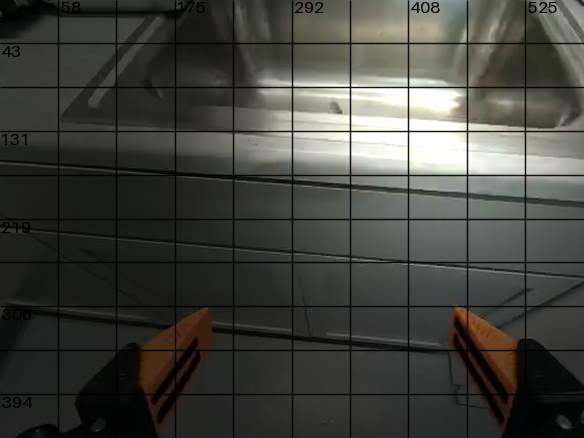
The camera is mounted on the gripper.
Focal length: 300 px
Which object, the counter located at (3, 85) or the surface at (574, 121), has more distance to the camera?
The counter located at (3, 85) is more distant.

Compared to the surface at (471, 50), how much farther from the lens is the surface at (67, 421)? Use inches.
13.1in.

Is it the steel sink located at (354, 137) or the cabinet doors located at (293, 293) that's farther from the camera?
My answer is the cabinet doors.

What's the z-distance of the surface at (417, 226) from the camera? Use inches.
Roughly 14.1in.

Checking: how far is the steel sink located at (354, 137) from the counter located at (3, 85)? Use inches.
It's about 16.9in.

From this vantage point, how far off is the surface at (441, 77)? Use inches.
I'd say 25.0in.

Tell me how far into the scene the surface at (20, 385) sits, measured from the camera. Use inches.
About 38.8in from the camera.

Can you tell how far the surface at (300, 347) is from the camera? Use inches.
About 38.3in.

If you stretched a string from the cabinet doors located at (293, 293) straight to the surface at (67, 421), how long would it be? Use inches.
Estimated: 34.3in.

